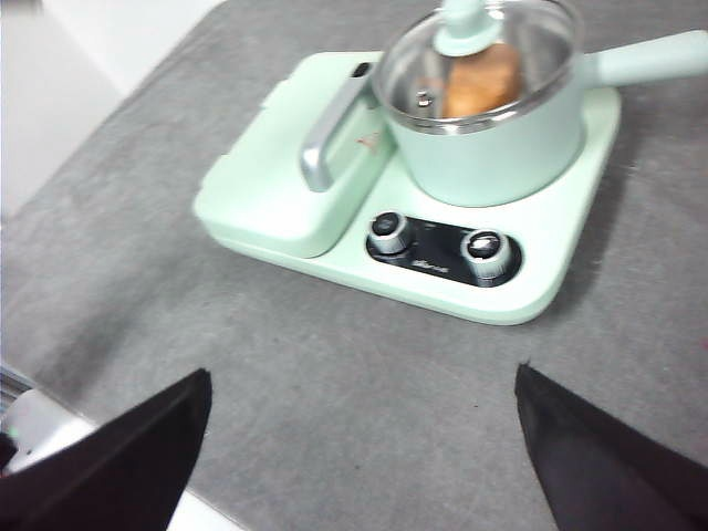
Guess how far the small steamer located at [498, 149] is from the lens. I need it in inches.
Somewhere near 14.0 inches.
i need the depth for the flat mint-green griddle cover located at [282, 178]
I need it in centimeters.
Around 46.8 centimeters.
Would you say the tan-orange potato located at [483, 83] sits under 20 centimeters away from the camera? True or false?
False.
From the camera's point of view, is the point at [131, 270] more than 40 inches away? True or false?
False.
